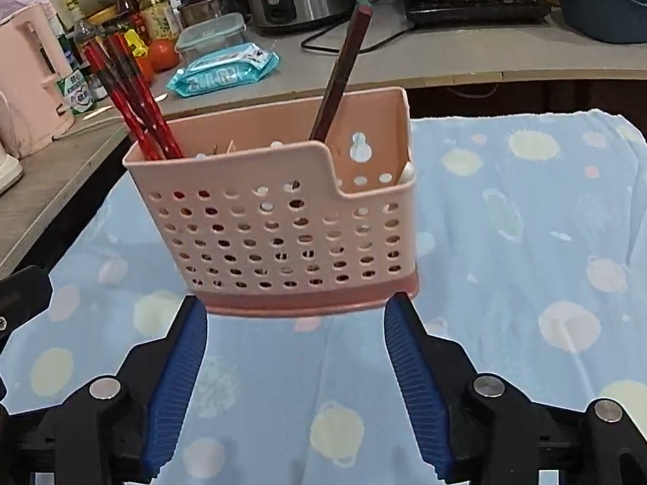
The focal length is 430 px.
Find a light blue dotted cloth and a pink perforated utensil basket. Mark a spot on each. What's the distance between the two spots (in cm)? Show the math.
Light blue dotted cloth: at (533, 321), depth ~ 25.9 cm
Pink perforated utensil basket: at (286, 219), depth ~ 26.8 cm
Difference in the image plane ~ 18.9 cm
Depth difference = 26.8 - 25.9 = 0.9 cm
Straight-line distance = sqrt(difference in the image plane**2 + depth difference**2) = sqrt(18.9**2 + 0.9**2) = 18.9 cm
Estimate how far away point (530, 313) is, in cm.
26.4
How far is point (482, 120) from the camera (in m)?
0.488
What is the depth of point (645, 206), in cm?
30.4
